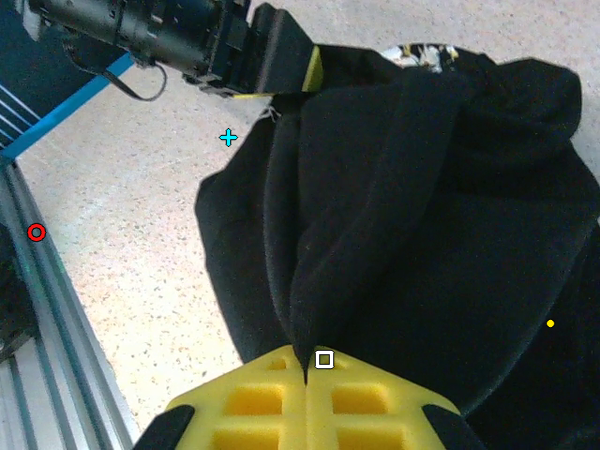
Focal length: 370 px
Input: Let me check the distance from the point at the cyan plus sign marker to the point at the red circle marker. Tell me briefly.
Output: 26.7 centimeters or so.
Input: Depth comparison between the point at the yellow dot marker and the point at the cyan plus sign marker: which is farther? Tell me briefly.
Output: The point at the cyan plus sign marker.
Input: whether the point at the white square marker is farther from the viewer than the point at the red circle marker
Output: no
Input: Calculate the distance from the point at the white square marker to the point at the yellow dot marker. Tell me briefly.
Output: approx 18.6 centimeters
